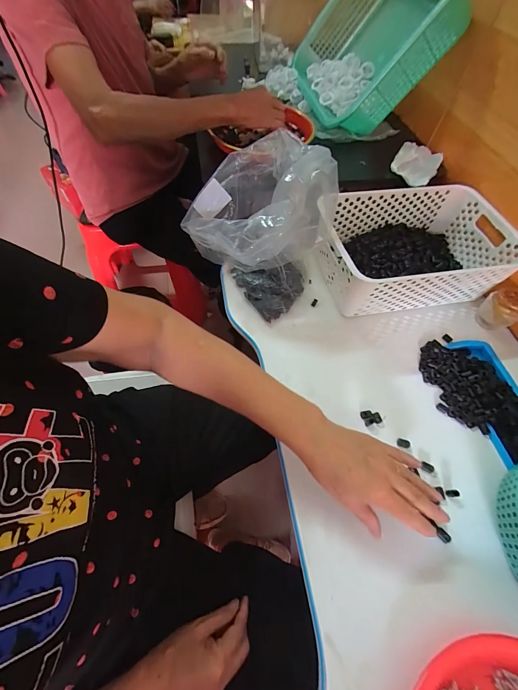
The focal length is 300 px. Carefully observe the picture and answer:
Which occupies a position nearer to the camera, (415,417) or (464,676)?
(464,676)

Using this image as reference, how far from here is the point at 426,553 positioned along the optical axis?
37.0 cm

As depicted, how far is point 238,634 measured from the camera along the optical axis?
0.381 meters

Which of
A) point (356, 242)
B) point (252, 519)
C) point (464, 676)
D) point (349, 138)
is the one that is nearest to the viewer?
point (464, 676)

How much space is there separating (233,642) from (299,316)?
0.440 meters

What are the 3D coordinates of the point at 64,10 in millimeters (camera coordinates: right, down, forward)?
(-345, -592, 482)

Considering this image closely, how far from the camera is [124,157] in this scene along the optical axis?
0.700m

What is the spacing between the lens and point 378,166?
728mm

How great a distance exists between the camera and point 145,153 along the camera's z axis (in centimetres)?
71.7

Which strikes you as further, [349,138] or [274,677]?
[349,138]

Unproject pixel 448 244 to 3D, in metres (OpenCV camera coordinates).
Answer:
(0.401, -0.217, 0.643)

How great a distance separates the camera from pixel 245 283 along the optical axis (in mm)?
520

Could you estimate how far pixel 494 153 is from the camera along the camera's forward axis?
0.581 meters

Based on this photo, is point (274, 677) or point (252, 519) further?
point (252, 519)

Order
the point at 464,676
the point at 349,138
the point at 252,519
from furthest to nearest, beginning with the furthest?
the point at 252,519
the point at 349,138
the point at 464,676

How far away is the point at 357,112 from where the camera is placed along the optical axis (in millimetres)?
618

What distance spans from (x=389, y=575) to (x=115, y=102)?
780 millimetres

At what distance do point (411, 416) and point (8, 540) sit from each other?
0.467 meters

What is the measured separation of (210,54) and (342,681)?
1.132 m

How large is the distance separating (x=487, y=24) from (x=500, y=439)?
773 millimetres

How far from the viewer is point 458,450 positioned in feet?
1.429

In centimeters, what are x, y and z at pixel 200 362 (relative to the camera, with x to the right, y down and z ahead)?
(-6.5, 1.8, 32.5)

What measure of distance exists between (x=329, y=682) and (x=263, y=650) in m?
0.209
